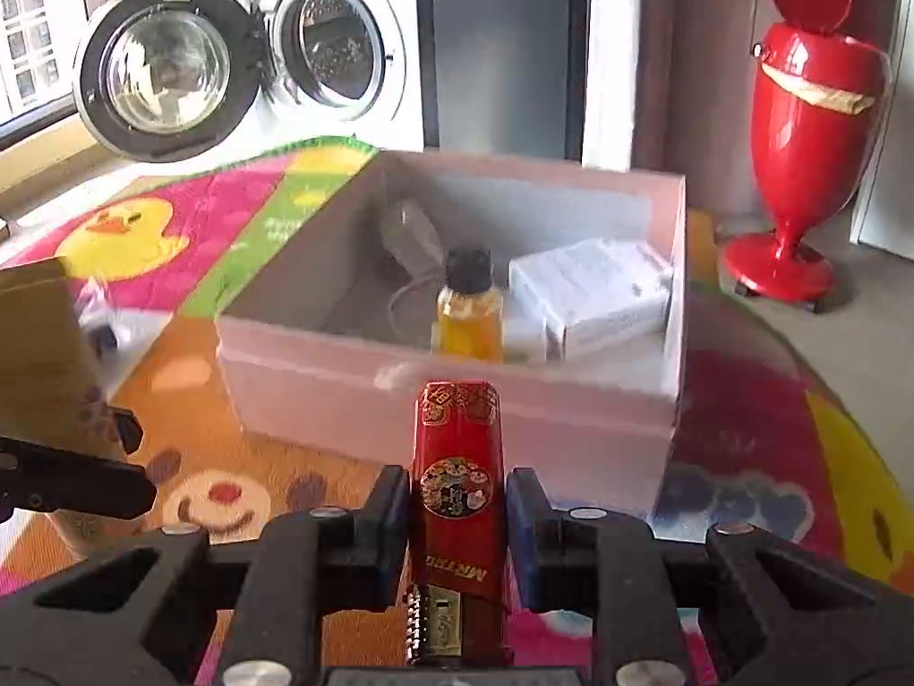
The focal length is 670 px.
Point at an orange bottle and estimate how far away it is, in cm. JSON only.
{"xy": [470, 310], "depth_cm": 30.0}
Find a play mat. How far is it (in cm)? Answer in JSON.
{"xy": [303, 186], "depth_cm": 54.5}
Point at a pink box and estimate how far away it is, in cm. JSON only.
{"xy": [327, 395], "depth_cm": 28.7}
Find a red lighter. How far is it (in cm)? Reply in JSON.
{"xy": [457, 463], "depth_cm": 12.8}
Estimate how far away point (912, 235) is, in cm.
137.7
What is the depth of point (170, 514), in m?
0.28
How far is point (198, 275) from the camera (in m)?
0.45
